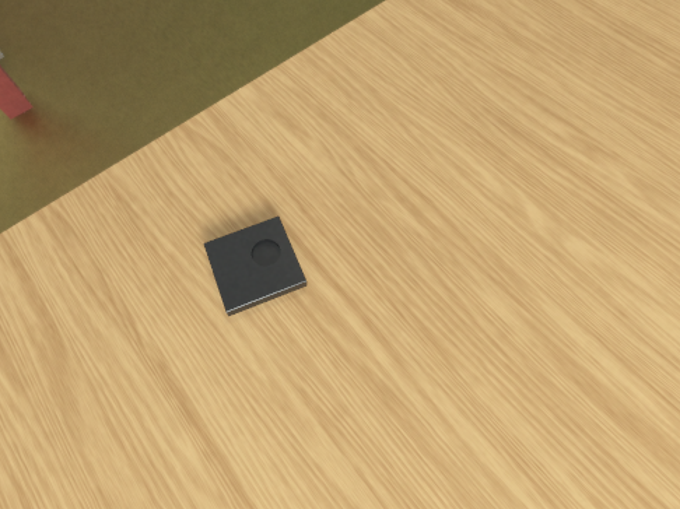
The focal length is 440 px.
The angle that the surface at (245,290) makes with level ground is 0 deg.
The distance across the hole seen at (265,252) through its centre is 0.8in.
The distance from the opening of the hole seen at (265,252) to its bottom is 0.2in.
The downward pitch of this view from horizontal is 66 deg.
